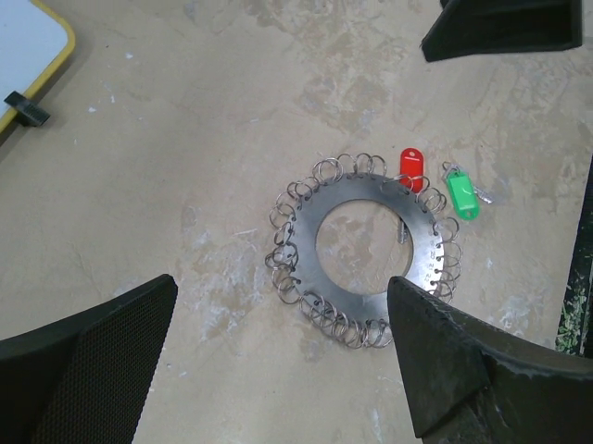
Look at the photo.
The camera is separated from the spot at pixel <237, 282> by 30.3 cm.
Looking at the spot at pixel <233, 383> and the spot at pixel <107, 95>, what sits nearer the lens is the spot at pixel <233, 383>.
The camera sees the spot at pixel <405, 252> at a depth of 32.0 cm.
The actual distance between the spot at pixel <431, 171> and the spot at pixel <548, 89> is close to 17.8 cm.
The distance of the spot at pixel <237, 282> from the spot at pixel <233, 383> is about 7.9 cm.
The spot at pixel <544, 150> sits 36.3 cm from the camera.
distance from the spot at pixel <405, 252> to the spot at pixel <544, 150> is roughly 19.0 cm
